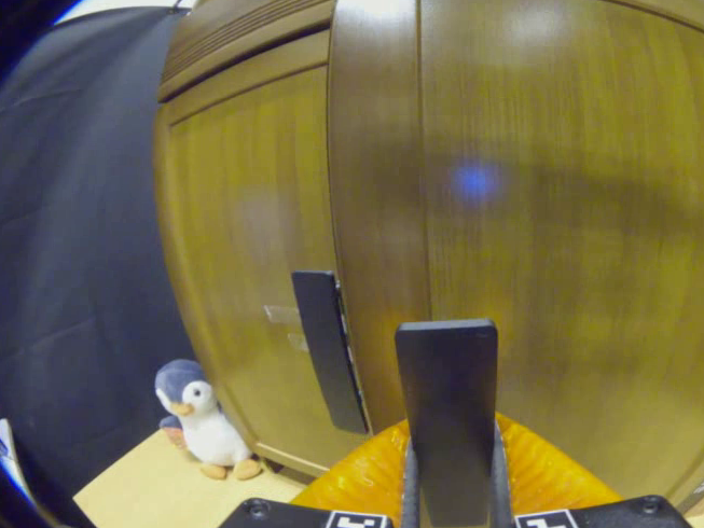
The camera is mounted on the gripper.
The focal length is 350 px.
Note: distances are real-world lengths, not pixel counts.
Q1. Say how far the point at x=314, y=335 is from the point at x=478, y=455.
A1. 138 mm.

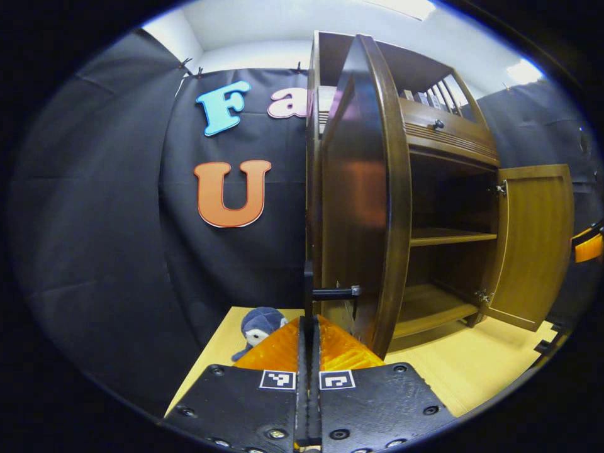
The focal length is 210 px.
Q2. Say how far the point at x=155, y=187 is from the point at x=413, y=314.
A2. 1000 mm.

